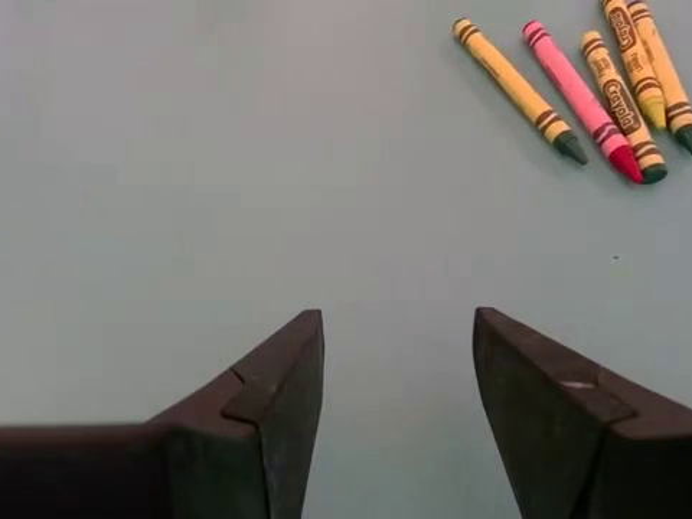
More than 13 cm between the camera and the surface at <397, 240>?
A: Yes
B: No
A: Yes
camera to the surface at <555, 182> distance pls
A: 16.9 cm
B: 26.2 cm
A: 16.9 cm
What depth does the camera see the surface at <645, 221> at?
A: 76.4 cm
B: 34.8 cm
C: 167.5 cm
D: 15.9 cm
D: 15.9 cm
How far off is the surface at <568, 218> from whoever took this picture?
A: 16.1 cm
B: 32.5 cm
A: 16.1 cm
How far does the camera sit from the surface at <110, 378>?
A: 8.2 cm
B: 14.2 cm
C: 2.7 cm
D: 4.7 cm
B: 14.2 cm
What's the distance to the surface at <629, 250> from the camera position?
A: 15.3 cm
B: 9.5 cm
A: 15.3 cm
